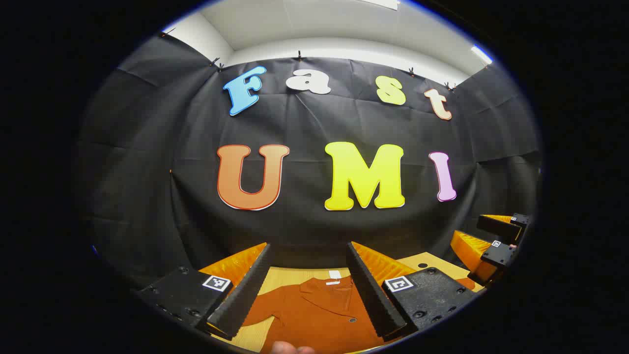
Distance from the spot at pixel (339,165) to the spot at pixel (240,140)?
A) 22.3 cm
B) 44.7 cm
B
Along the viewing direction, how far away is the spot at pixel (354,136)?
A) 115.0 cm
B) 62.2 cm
B
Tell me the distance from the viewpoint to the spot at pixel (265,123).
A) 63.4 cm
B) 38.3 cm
A
